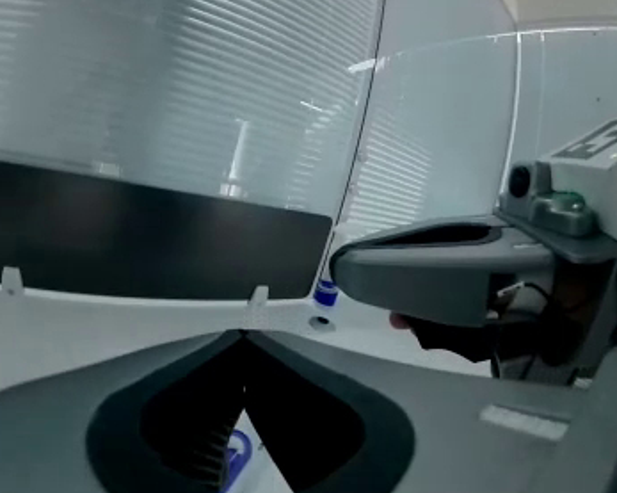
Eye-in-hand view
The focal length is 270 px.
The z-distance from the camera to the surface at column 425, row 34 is 28.5 in.
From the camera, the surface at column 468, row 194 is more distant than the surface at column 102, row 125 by 33.2 in.
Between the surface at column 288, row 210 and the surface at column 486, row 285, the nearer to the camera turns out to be the surface at column 486, row 285.
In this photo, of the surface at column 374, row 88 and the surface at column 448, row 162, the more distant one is the surface at column 448, row 162.
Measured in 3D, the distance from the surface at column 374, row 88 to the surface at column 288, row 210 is 16.7 in.
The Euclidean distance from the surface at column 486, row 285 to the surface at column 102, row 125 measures 21.1 in.
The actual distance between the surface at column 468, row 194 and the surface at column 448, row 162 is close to 11.0 in.
